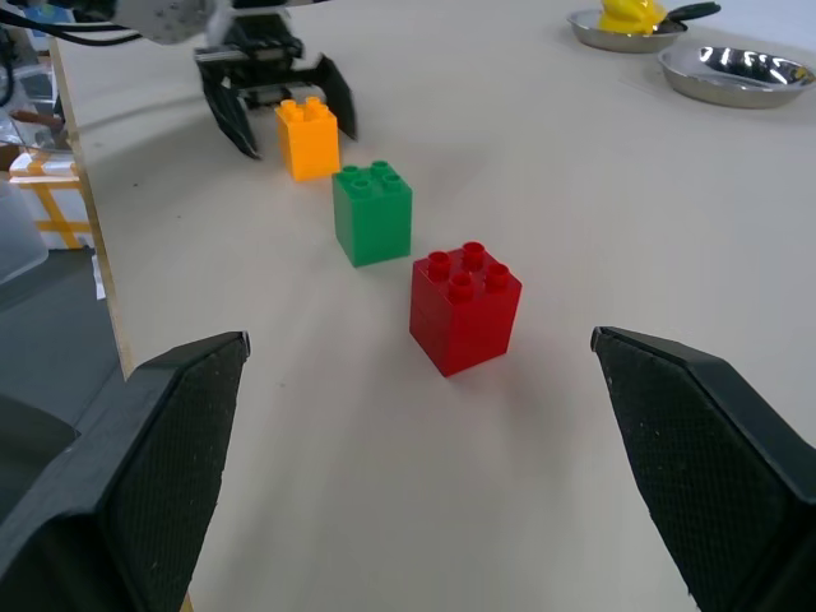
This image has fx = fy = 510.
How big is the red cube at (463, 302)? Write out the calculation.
True span ≈ 4.8 cm
Opposite edges: (442, 251), (486, 359)
Apparent span = √((486 - 442)² + (359 - 251)²) = 117 px
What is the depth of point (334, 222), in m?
0.290
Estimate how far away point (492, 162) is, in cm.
35.0
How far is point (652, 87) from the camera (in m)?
0.490
